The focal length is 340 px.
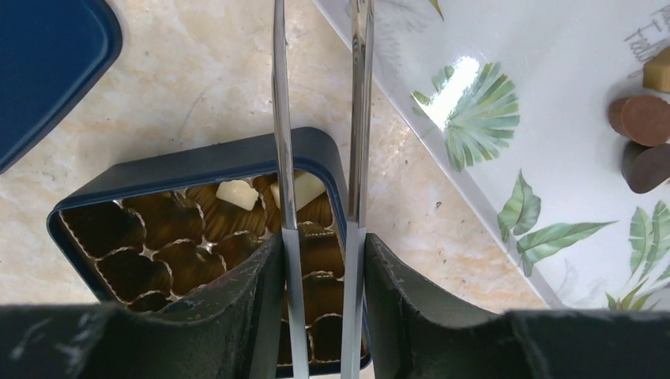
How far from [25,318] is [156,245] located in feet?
0.710

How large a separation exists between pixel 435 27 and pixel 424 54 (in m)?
0.016

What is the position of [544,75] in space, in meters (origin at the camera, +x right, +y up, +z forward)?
(0.126, 0.070, 0.203)

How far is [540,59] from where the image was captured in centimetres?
19.9

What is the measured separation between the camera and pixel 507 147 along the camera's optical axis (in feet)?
0.746

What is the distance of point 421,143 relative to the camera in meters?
0.232

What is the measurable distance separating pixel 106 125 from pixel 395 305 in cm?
25.0

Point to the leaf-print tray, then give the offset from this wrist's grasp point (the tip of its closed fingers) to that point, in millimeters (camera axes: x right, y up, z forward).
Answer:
[506, 95], offset (110, 80, 62)

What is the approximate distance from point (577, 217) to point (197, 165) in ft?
0.889

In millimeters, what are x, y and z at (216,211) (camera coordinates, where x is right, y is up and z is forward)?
(-81, -13, 231)

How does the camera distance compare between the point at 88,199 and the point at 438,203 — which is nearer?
the point at 88,199

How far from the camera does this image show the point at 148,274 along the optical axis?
0.272 m

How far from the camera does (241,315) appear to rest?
0.070m

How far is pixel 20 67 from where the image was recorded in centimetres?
21.3

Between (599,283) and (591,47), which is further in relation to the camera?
(599,283)

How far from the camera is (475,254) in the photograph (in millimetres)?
281

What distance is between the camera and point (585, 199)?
0.244m

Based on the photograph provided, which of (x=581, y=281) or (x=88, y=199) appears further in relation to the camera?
(x=581, y=281)
